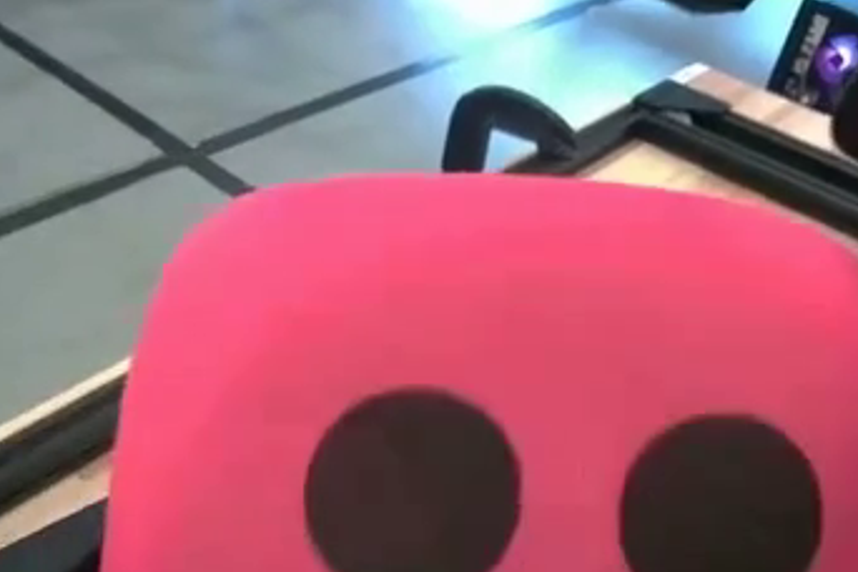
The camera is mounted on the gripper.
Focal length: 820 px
> Distance of the pink die located at x=533, y=518 from the lens?
6.8 cm.
